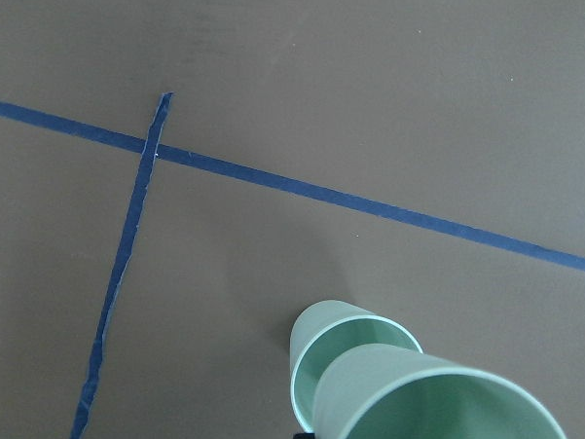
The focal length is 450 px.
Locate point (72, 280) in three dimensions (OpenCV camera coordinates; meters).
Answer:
(-0.140, 0.039, 0.285)

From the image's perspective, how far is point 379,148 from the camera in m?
0.309

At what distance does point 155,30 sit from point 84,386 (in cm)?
23.3

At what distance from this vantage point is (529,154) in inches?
12.74

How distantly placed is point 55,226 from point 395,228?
222 millimetres

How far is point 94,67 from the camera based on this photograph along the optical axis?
281 millimetres

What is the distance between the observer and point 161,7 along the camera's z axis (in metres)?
0.284

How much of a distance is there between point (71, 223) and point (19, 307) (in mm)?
62

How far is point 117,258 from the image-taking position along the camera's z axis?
289 mm

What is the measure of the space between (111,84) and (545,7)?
303 millimetres

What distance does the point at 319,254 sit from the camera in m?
0.306

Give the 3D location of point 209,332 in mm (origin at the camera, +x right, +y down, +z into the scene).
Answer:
(-55, 75, 301)

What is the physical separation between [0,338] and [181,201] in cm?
14.2

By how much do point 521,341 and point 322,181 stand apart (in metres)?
0.188

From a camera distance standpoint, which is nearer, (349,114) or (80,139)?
(80,139)

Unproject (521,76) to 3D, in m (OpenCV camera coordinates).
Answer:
(0.161, -0.101, 0.319)

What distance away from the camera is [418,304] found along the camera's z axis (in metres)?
0.318

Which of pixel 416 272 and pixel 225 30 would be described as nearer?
pixel 225 30

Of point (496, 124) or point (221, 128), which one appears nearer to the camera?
point (221, 128)

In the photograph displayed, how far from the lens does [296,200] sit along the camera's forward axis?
0.302 metres

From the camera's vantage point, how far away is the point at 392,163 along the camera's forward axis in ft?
1.019
